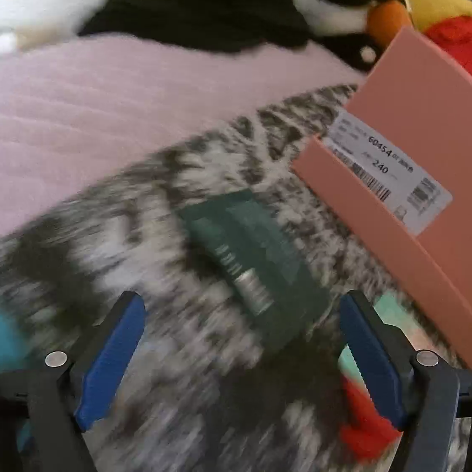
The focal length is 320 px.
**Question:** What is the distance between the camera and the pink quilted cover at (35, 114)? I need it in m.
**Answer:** It's about 0.168 m away.

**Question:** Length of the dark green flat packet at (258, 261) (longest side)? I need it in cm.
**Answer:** I'd say 8.8 cm.

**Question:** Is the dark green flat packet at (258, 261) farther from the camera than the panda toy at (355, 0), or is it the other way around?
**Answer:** The panda toy is the more distant one.

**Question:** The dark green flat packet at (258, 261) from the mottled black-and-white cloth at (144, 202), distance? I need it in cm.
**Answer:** They're about 6.7 cm apart.

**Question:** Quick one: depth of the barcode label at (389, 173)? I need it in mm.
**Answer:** Approximately 180 mm.

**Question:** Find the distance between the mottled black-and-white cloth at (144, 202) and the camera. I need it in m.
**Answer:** 0.158 m, roughly.

